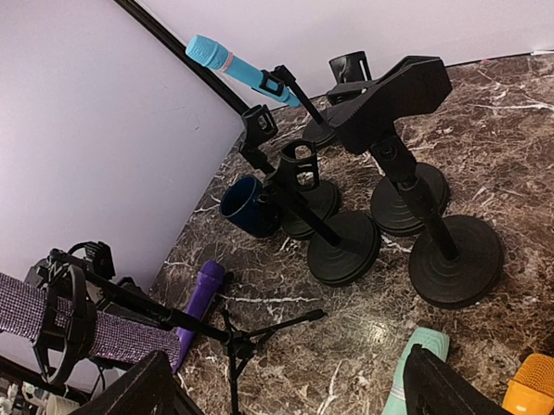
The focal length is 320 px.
Tell me the coordinates of the blue cup in the camera's frame of reference, where the axes are x right, y down, z forward, in cm.
-6.8, -0.2, 51.0
